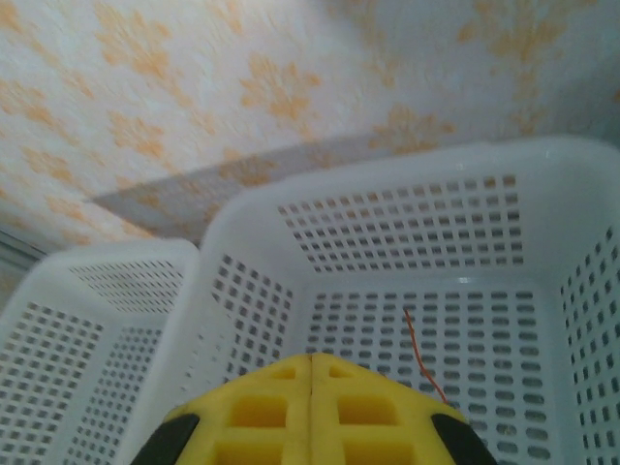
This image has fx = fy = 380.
the spot at (230, 206) depth estimate (centimeters) = 29.4
point-to-point distance the spot at (286, 92)–the spot at (93, 174) (centimeters) = 25.0
depth of the spot at (384, 46) (centimeters) = 20.7
the spot at (384, 46)–the spot at (15, 340) distance (centimeters) = 43.2
Euclidean the spot at (170, 125)–the spot at (462, 71) (centimeters) = 21.3
